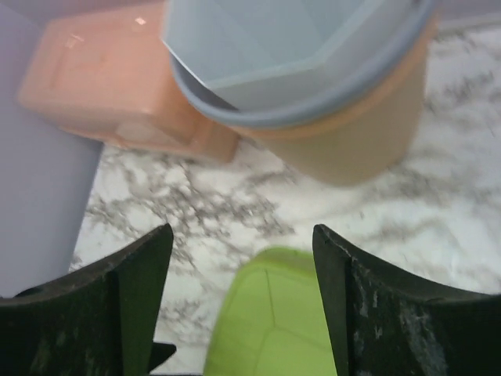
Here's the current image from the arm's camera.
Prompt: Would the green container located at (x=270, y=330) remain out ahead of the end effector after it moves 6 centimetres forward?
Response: no

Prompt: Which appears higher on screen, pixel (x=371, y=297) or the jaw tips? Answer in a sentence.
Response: The jaw tips are higher in the camera image.

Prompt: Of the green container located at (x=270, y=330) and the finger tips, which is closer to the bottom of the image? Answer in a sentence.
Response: The green container located at (x=270, y=330) is nearer the bottom of the image than the finger tips.

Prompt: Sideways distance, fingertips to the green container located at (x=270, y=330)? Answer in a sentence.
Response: To be in line with the green container located at (x=270, y=330), the fingertips should slide 28 millimetres right.

